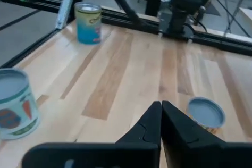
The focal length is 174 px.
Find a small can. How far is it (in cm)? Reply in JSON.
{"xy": [206, 114], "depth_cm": 28.9}
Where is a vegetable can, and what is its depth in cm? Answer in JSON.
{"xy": [5, 103], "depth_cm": 21.3}
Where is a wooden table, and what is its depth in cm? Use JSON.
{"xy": [131, 79], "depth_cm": 40.8}
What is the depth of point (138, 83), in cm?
40.1
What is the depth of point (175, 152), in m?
0.07
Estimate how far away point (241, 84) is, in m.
0.46
